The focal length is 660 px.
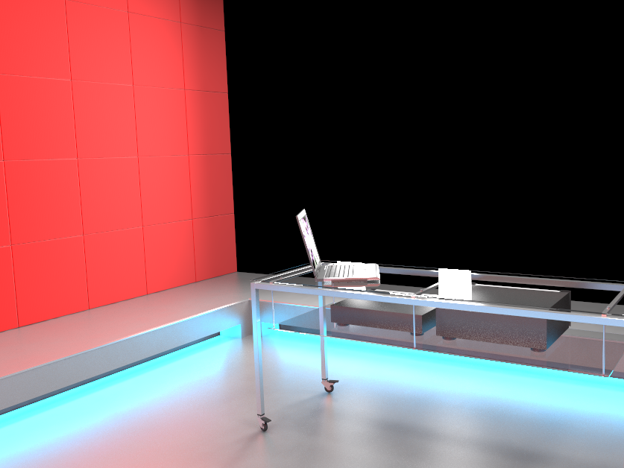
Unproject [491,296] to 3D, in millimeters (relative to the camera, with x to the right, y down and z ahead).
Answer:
(654, 227, 2390)

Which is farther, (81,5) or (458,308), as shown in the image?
(81,5)

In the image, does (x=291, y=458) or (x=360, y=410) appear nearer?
(x=291, y=458)

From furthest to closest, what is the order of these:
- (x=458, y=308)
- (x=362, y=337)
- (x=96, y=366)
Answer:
(x=96, y=366), (x=362, y=337), (x=458, y=308)

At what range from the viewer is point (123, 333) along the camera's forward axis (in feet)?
12.5

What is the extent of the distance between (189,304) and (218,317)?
11.1 inches

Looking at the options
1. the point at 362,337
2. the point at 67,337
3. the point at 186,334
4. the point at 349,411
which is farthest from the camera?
the point at 186,334

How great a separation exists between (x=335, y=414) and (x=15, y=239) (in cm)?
223

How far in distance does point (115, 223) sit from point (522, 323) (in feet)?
10.1

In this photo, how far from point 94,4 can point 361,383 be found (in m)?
2.99

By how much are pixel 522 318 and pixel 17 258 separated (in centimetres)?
301

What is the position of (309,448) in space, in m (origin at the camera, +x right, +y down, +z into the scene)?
(-0.01, 0.90, 2.79)

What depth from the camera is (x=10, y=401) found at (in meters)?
3.15

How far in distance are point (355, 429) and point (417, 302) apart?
31.9 inches

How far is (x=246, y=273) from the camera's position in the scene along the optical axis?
18.2 ft

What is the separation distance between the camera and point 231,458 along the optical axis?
273 centimetres

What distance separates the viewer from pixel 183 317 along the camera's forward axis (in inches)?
163

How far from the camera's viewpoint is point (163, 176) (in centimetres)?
494

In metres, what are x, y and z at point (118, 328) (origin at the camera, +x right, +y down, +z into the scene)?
(-1.13, 0.55, 3.92)

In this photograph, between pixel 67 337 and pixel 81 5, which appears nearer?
pixel 67 337

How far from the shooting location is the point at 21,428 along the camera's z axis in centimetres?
314

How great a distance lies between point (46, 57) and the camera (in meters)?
4.12

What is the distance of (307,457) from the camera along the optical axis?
2705 millimetres
